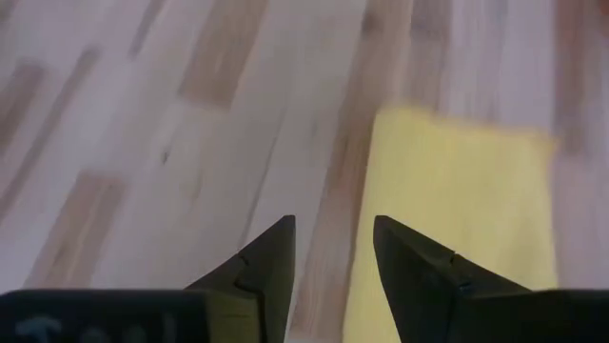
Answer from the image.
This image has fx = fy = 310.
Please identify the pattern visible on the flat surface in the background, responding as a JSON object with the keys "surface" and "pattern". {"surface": "wood-look surface", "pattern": "planks or strips in mixed light and brown tones"}
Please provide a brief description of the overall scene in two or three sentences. Two dark gripper fingers extend into view from the bottom of the image, above a surface of pale and brown wood-toned strips. A flat yellow item resembling a cloth lies on the surface toward the right. The background is somewhat blurred.
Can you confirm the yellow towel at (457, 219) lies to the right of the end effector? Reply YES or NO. YES
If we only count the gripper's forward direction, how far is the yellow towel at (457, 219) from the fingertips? About 108mm
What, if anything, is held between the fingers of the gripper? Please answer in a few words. Nothing is held.
